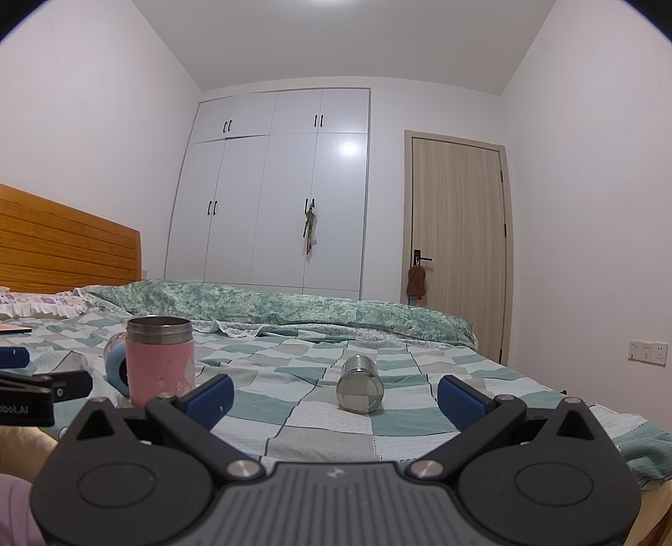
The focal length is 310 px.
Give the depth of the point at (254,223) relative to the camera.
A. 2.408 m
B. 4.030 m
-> A
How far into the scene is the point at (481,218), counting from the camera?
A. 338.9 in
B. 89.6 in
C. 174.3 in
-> B
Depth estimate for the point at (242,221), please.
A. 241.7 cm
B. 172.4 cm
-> A
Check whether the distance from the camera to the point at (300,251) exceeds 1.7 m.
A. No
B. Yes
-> B
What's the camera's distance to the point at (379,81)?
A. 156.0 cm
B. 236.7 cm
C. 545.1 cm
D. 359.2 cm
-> B
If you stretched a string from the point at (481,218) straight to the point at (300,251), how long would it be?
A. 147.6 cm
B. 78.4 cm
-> A
